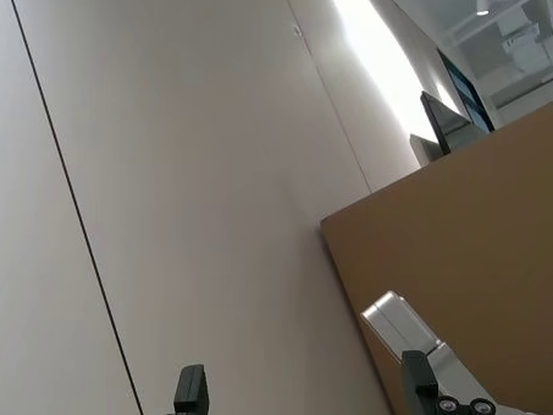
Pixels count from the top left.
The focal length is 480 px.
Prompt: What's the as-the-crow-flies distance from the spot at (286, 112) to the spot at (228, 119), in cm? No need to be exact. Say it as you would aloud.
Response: twenty-five centimetres

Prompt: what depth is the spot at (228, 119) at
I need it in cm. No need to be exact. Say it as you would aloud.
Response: ninety-eight centimetres

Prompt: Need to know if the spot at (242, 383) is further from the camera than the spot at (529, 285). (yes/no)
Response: no

